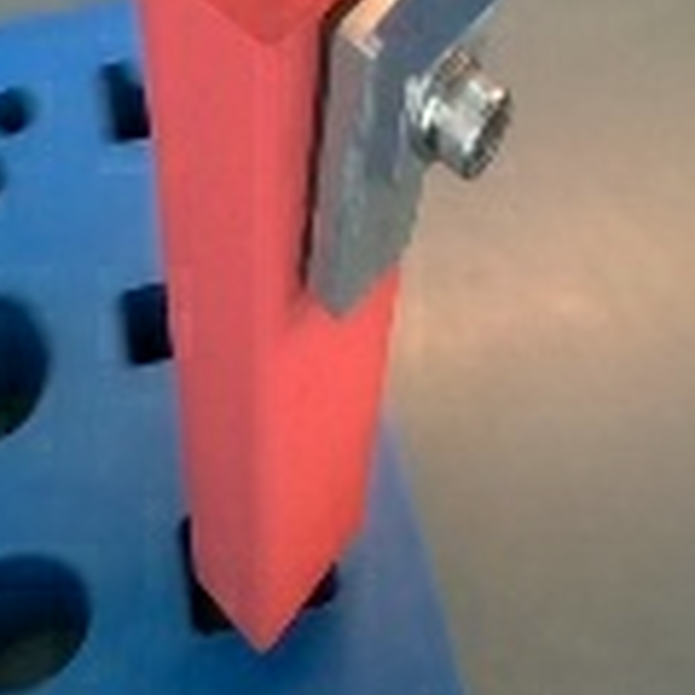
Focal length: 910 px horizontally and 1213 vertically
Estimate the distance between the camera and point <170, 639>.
About 9.8 in

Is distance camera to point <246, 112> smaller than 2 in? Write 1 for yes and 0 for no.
0

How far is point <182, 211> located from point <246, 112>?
About 1.1 in

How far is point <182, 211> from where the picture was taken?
About 5.9 in

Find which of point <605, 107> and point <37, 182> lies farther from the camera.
Point <605, 107>

